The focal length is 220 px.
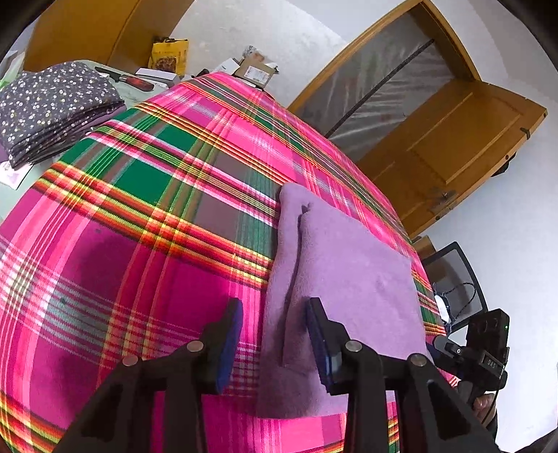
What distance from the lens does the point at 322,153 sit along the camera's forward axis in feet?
1.680

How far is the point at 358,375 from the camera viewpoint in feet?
0.191

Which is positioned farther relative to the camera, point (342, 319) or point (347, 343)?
point (342, 319)

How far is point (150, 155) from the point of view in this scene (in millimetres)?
154

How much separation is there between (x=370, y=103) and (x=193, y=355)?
76.10 inches

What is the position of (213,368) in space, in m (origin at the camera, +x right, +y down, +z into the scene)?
(-0.023, 0.049, 0.064)

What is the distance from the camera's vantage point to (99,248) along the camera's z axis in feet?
0.298

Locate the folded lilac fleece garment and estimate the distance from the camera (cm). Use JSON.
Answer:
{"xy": [350, 281], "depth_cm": 17.0}

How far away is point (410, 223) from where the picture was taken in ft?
3.439

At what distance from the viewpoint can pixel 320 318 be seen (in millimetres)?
101

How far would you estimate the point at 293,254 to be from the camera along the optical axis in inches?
6.41

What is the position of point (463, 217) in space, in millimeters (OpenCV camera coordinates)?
(1131, -84, 1007)

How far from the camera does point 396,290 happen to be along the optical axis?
208 mm

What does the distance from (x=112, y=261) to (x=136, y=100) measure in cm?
50.2

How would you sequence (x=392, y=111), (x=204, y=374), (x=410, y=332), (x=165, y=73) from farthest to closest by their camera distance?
(x=392, y=111)
(x=165, y=73)
(x=410, y=332)
(x=204, y=374)

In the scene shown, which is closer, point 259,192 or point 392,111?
point 259,192

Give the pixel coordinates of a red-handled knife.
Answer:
(130,81)

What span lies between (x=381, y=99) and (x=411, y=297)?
1.805 meters

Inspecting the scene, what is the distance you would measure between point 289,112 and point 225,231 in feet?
1.808

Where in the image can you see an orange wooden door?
(455, 144)
